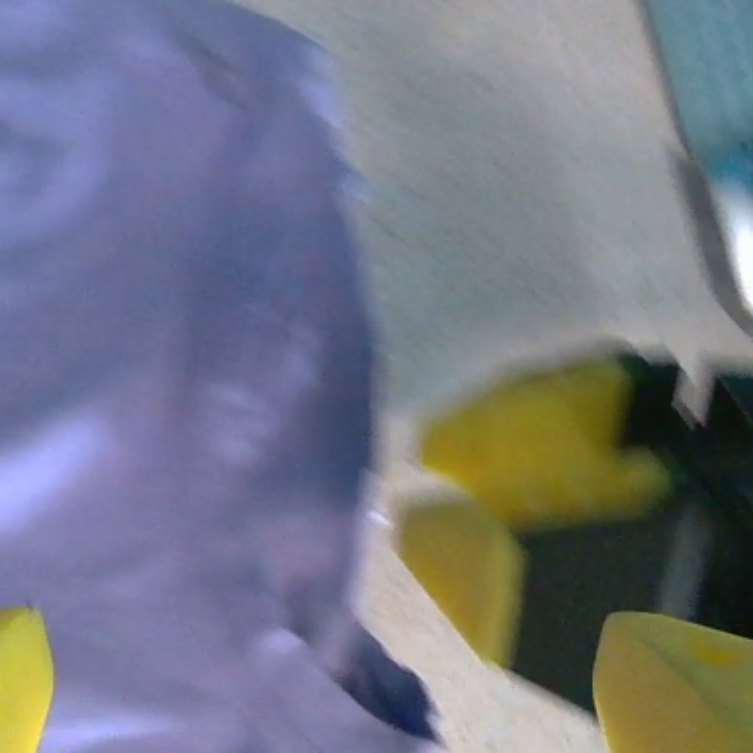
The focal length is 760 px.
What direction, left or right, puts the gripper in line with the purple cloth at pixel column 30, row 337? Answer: left
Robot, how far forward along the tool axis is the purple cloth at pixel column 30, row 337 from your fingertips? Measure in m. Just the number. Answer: 0.091
